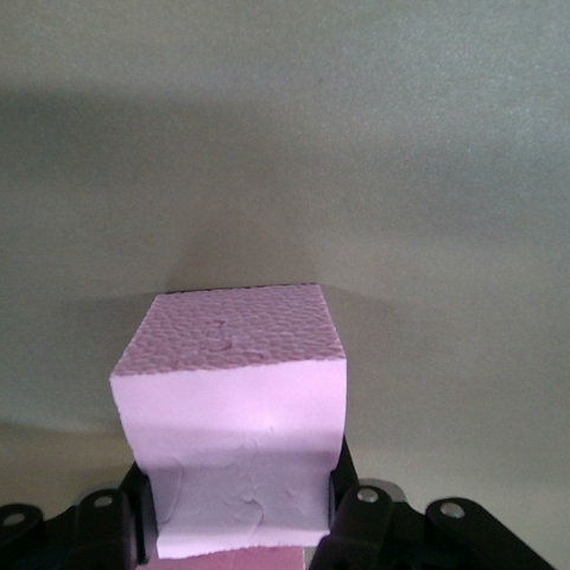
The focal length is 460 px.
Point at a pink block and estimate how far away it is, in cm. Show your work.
Position in the image: (228, 380)
Endpoints: (125, 430), (344, 410)
Size in the image = √((344 − 125)² + (430 − 410)²) = 220 px
Real size ≈ 5.8 cm
Distance = focal length × real size / size in the image = 460 × 5.8 / 220 = 12.1 cm
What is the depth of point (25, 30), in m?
0.14
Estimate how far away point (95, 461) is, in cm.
19.9
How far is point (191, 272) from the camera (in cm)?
16.8
